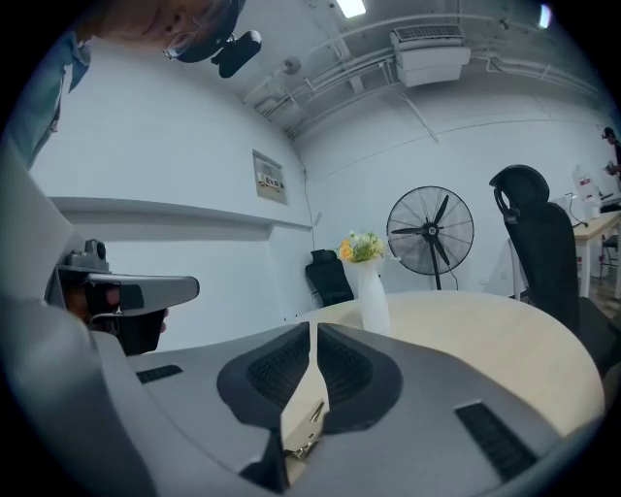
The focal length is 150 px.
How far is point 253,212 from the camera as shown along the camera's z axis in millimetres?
1095

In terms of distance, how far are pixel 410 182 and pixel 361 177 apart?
1.936 ft

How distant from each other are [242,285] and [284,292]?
41.4 cm

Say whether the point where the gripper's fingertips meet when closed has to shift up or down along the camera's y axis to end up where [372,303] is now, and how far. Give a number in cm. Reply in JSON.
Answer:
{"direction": "down", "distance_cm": 11.4}

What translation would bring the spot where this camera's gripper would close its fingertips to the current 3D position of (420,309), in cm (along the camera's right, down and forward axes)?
(41.9, 17.6, 36.3)

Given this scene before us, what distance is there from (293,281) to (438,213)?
1.474m

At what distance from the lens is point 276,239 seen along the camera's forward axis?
53.36 inches

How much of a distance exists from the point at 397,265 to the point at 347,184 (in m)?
1.147

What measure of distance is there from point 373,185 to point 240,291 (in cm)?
176.3

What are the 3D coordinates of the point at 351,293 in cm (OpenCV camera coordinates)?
(45.9, 53.1, 170.0)

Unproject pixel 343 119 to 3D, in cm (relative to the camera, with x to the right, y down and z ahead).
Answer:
(43.8, -188.4, 169.1)

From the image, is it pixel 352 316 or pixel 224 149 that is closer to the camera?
pixel 352 316

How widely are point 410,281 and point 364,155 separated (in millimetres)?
1626

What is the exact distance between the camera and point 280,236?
1.414 meters

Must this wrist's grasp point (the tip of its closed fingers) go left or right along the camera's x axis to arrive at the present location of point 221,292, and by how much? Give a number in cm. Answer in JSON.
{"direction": "left", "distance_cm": 61.9}

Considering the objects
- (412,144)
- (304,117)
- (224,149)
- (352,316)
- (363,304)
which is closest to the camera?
(363,304)

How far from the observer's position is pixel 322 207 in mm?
1924

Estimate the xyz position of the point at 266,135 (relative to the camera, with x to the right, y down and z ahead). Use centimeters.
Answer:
(-57.5, -139.0, 146.9)

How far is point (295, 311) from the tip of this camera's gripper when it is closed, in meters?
1.359

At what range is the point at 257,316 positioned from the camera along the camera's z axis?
1064mm

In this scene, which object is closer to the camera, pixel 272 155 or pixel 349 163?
pixel 272 155

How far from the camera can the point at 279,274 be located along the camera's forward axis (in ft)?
4.383

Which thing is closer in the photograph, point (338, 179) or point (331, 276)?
point (331, 276)

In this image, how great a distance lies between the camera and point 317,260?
1.638m

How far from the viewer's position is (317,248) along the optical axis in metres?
1.949

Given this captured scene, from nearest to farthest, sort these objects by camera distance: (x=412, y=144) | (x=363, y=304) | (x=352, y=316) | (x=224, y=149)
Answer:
(x=363, y=304)
(x=352, y=316)
(x=224, y=149)
(x=412, y=144)

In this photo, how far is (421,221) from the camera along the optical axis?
1122 mm
